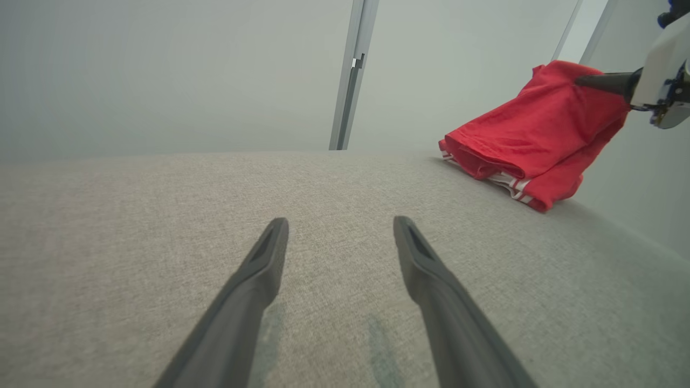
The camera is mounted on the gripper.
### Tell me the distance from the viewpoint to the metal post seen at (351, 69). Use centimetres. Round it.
67 centimetres

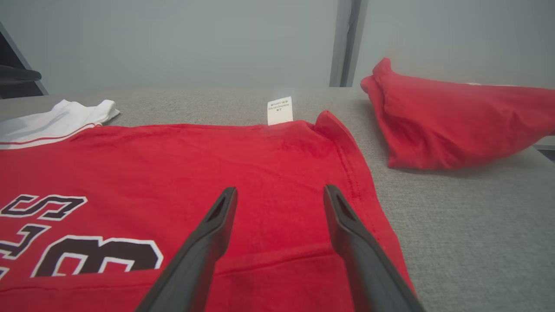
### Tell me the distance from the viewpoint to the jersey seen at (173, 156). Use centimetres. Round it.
19 centimetres

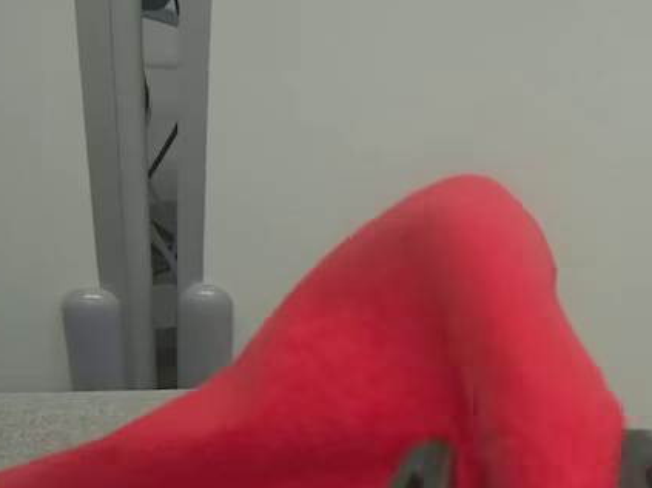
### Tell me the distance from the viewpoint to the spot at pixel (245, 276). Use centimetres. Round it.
63 centimetres

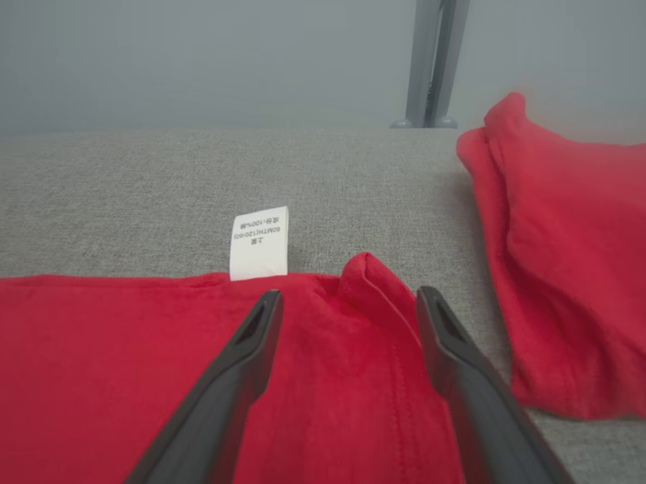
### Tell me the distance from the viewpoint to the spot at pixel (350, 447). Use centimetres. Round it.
10 centimetres

